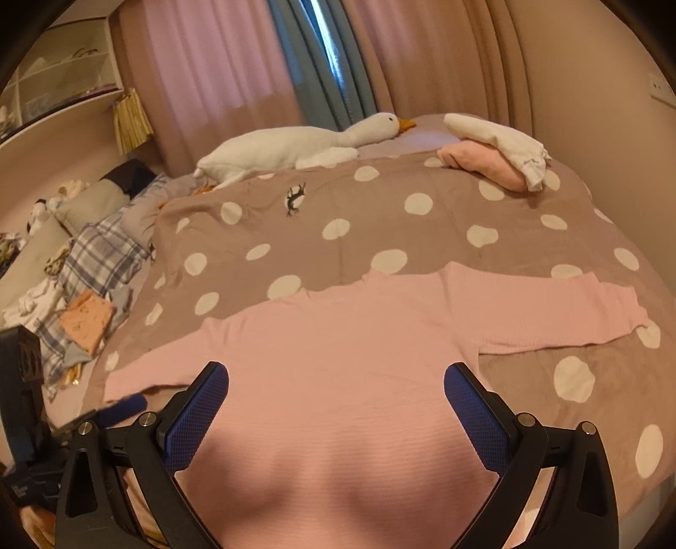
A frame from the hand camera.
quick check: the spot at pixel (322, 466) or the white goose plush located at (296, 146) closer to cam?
spot at pixel (322, 466)
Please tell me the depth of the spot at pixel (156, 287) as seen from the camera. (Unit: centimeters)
68.0
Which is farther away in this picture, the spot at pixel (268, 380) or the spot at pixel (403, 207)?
spot at pixel (403, 207)
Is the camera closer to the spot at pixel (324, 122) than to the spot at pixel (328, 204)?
No.
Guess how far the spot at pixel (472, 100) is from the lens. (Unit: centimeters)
96.6
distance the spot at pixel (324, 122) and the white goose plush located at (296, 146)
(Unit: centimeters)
57.5
